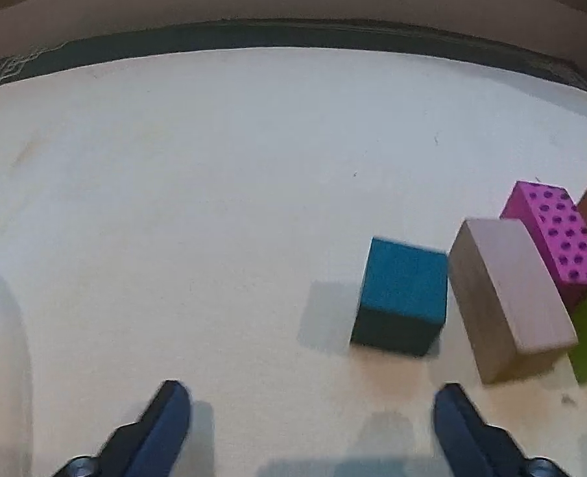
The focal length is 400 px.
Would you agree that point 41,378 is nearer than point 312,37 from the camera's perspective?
Yes

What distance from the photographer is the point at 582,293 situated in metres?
0.128

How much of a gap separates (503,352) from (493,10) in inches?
18.24

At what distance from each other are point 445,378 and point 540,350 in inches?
1.46

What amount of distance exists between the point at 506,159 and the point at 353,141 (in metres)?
0.100

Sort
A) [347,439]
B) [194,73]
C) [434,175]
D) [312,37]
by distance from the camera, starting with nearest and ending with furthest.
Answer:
[347,439] < [434,175] < [194,73] < [312,37]

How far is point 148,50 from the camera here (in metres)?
0.342

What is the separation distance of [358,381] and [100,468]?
9.1 cm

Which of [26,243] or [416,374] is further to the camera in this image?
[26,243]

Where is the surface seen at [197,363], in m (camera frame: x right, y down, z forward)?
(-0.035, 0.044, 0.136)

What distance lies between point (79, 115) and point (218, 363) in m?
0.232

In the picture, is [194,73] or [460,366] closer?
[460,366]

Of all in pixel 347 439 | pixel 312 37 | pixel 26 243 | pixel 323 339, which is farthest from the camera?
pixel 312 37

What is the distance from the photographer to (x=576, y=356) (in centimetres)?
12.9

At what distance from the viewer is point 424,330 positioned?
12.3cm

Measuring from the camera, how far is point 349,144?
228 millimetres

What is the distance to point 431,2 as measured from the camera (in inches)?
15.63

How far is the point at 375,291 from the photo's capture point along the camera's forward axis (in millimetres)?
124

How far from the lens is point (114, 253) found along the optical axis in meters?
0.171

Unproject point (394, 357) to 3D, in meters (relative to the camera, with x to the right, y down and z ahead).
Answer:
(0.037, 0.043, 0.138)

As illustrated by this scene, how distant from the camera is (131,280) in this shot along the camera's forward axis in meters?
0.161

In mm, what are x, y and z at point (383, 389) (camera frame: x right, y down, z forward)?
(31, 52, 129)

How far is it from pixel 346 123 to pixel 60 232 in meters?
0.178
